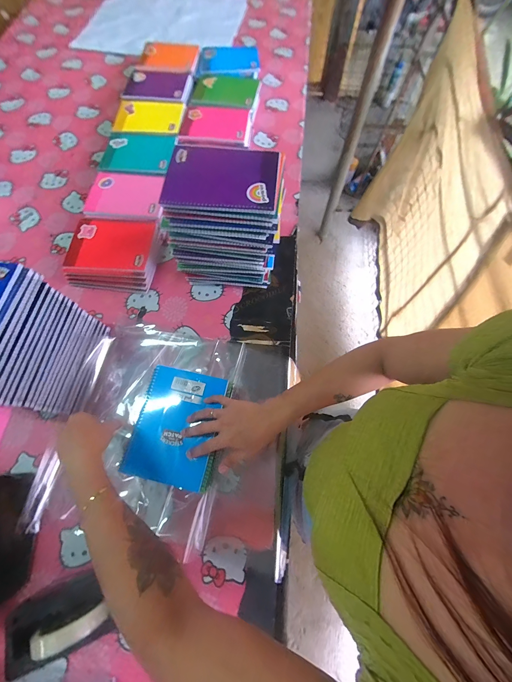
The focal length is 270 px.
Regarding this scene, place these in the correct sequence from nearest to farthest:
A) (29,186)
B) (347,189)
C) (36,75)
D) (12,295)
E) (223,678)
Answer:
1. (223,678)
2. (12,295)
3. (29,186)
4. (36,75)
5. (347,189)

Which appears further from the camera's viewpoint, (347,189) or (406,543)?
(347,189)

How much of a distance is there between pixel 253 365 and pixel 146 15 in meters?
1.743

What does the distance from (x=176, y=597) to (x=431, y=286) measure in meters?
1.194

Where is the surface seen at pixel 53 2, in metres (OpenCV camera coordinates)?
(-0.913, -1.525, 1.218)

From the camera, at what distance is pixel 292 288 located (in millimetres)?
673

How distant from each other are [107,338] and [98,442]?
0.921 ft

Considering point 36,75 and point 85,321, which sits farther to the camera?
point 36,75

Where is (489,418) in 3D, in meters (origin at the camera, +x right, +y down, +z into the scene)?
(0.176, 0.059, 0.204)

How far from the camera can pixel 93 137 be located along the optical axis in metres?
0.882

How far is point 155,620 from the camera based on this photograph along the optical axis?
0.263 metres

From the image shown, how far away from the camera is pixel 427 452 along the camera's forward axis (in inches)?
8.96

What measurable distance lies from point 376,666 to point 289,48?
1601 millimetres

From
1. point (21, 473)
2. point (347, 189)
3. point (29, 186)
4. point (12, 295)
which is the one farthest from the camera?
point (347, 189)

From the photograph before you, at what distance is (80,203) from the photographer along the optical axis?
77.9cm

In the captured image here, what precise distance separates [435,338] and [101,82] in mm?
1405

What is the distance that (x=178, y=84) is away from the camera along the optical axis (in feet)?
2.961

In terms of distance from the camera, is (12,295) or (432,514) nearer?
(432,514)

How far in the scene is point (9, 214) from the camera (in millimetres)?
774

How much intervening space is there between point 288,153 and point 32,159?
807mm

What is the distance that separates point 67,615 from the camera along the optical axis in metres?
0.381

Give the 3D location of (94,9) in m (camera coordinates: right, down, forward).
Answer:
(-0.773, -1.582, 1.290)

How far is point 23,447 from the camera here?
0.547 metres
